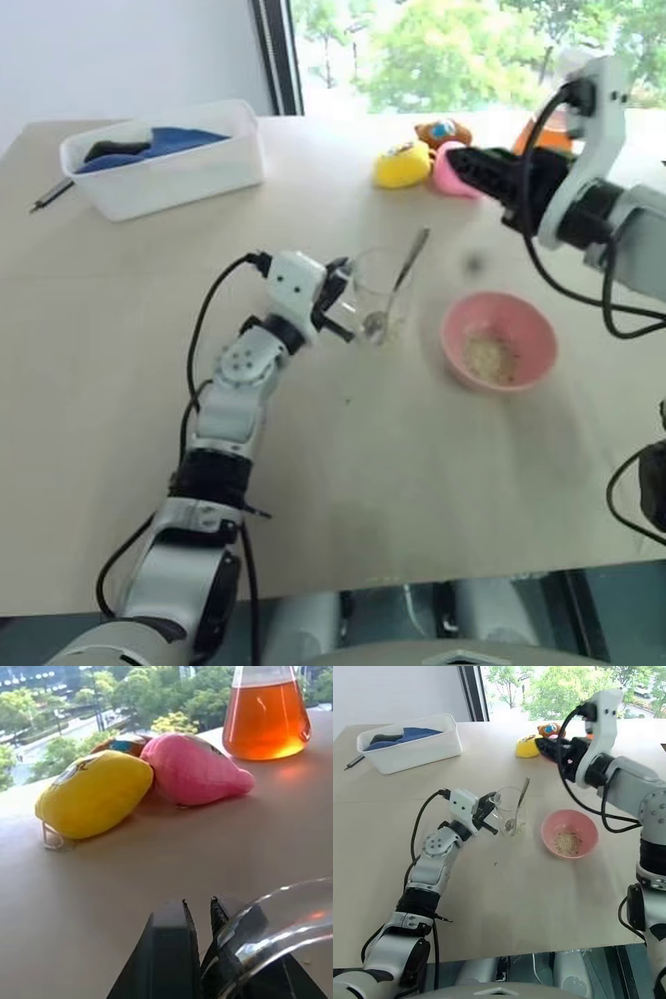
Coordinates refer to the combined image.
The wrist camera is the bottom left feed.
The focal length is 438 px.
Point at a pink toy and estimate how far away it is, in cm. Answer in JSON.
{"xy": [192, 770], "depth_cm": 36.0}
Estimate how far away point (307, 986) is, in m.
0.070
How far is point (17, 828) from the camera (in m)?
0.393
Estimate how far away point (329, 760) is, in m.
0.445
